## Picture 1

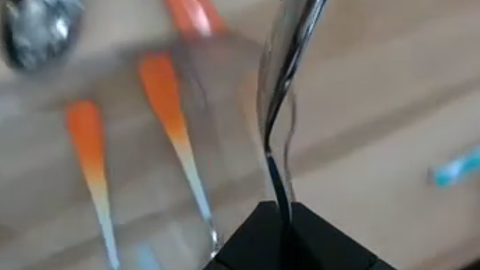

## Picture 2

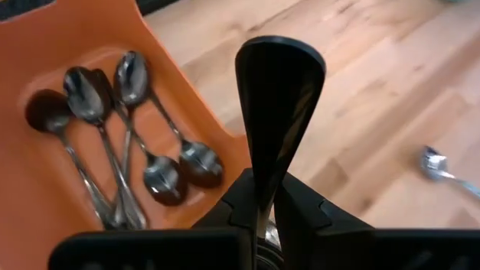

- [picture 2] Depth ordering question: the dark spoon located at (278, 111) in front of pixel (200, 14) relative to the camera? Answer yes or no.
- Yes.
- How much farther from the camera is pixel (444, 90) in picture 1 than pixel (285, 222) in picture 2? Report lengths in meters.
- 0.214 m.
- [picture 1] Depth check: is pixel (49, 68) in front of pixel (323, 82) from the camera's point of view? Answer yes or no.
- Yes.
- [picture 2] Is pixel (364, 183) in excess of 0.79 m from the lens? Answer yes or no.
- No.
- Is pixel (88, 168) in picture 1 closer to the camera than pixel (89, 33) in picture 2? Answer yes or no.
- Yes.
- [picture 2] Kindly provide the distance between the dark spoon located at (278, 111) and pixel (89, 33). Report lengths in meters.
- Approx. 0.320 m.
